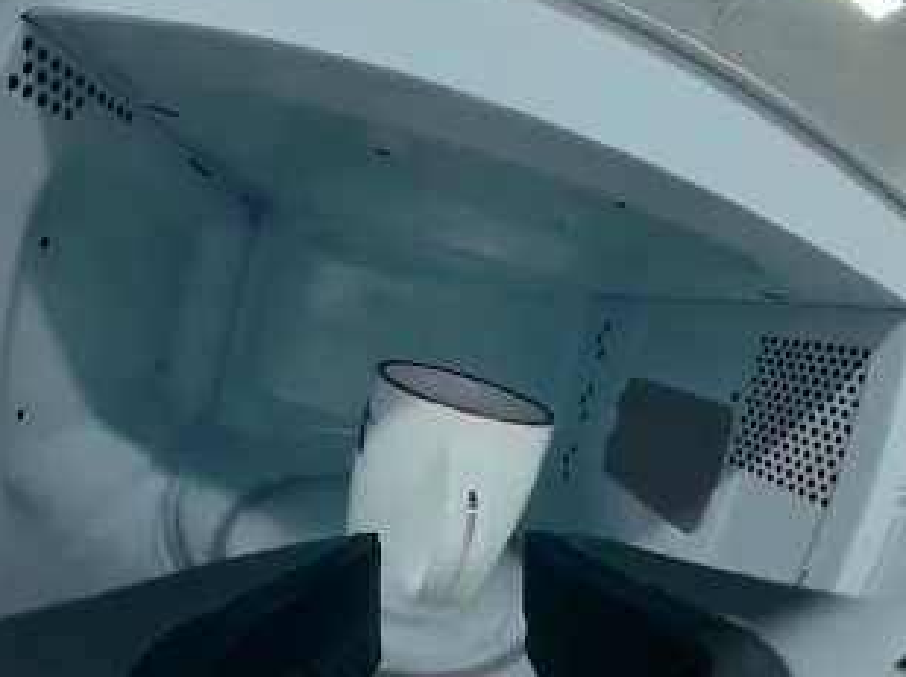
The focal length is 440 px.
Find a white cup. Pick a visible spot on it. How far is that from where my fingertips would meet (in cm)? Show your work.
Where the fingertips would meet: pixel (485, 525), depth: about 11.0 cm
White cup: pixel (453, 487), depth: about 14.5 cm
Ahead = object depth - fingertip depth = 14.5 - 11.0 = 3.5 cm
Right of the fingertips: about -0.9 cm
Down from the fingertips: about 0.3 cm
Total distance = sqrt(ahead^2 + right^2 + down^2) = sqrt(3.5^2 + (-0.9)^2 + 0.3^2) = 3.6 cm
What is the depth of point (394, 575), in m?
0.15
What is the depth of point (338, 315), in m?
0.34
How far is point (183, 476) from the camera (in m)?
0.22
